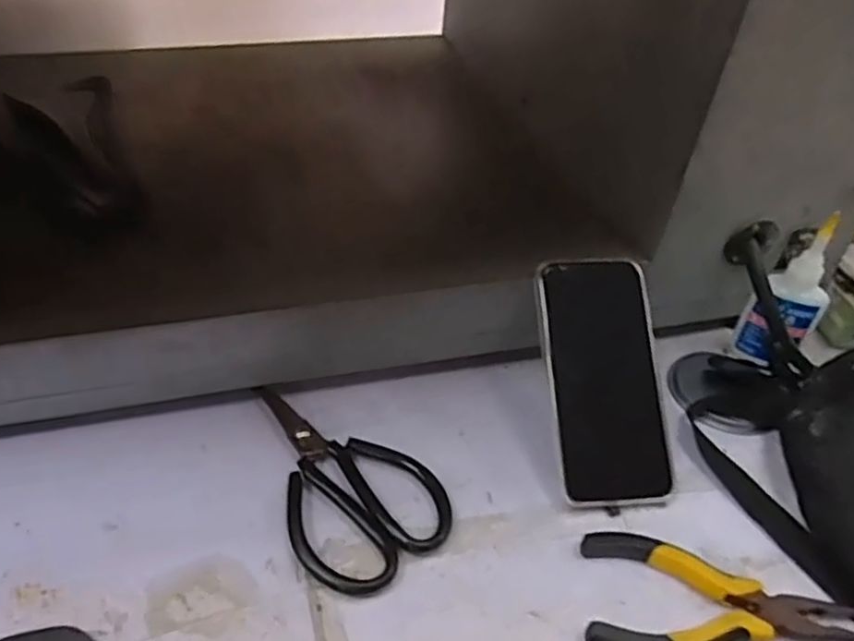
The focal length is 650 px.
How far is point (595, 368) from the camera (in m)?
0.431
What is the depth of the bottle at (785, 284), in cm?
48.1
